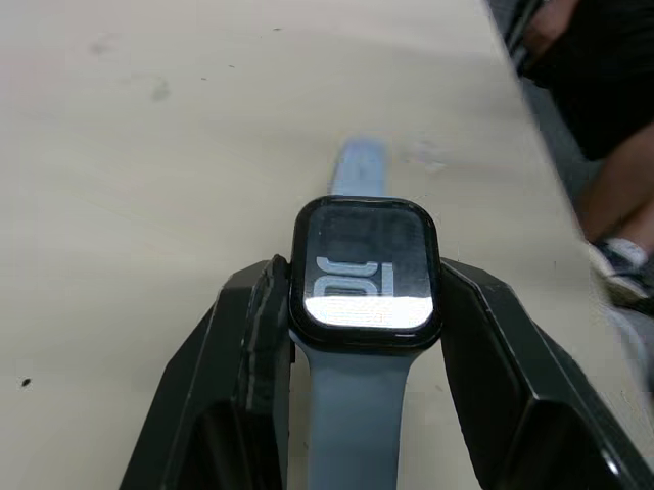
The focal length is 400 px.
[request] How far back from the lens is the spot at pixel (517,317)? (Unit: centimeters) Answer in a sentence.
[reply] From the viewpoint of this photo, the spot at pixel (517,317) is 6.7 centimeters away.
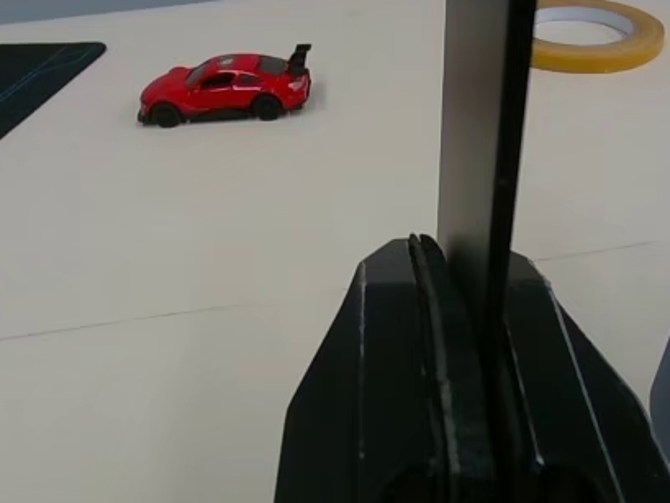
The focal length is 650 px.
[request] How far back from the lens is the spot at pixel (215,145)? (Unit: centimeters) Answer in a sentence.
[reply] From the viewpoint of this photo, the spot at pixel (215,145) is 35.6 centimeters away.
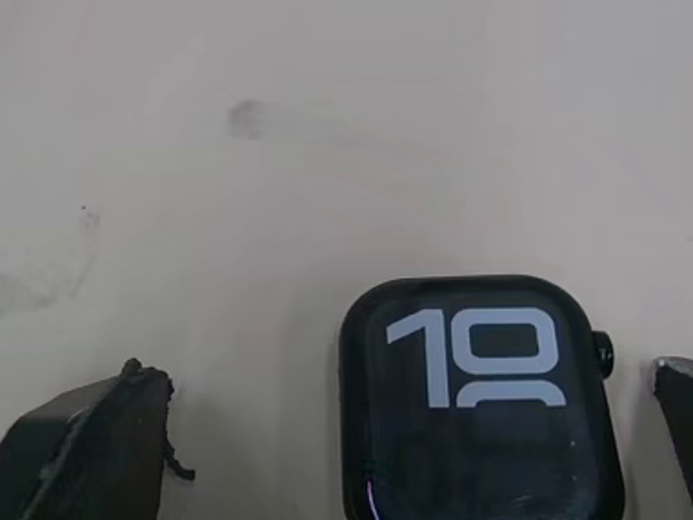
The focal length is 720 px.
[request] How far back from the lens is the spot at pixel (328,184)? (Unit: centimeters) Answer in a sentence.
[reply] From the viewpoint of this photo, the spot at pixel (328,184) is 13.4 centimeters away.
